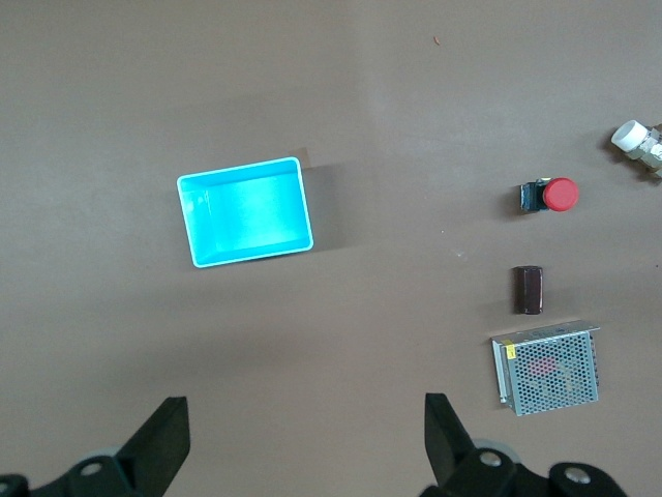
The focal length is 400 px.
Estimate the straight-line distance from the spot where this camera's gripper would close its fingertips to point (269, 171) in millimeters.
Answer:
378

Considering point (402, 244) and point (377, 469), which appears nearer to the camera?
point (402, 244)

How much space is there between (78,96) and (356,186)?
0.382 meters

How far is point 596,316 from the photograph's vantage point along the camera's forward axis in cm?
54.6

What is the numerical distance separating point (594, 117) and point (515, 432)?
441 mm

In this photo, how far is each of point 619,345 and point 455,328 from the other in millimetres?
229

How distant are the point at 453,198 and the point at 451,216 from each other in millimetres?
25

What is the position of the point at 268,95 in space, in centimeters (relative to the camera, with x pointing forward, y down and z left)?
(51.7, -20.3, 8.5)

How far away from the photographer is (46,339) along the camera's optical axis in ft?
1.817

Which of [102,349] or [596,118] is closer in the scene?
[596,118]

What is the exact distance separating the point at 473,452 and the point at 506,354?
0.457m

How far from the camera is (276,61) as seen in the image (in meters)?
0.513

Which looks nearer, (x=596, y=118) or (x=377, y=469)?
(x=596, y=118)

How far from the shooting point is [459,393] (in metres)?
0.559

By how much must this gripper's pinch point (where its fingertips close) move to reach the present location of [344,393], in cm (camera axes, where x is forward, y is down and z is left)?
(39.6, 13.5, -2.5)

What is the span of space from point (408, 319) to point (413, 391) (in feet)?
0.342

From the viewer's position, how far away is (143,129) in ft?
1.715

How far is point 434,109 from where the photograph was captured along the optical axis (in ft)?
1.700

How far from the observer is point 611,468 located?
56.9 centimetres

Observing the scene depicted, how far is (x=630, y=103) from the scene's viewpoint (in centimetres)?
51.6

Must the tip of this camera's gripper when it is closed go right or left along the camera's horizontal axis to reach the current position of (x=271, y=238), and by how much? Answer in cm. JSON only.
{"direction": "left", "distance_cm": 7.3}

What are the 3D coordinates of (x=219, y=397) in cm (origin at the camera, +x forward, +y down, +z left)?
(56.1, 20.2, 16.1)

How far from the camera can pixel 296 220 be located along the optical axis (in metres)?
0.534

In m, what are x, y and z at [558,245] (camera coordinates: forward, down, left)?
(0.537, -0.010, -0.302)

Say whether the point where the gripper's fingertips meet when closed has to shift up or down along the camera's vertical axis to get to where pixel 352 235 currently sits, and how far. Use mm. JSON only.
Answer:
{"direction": "up", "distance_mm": 85}
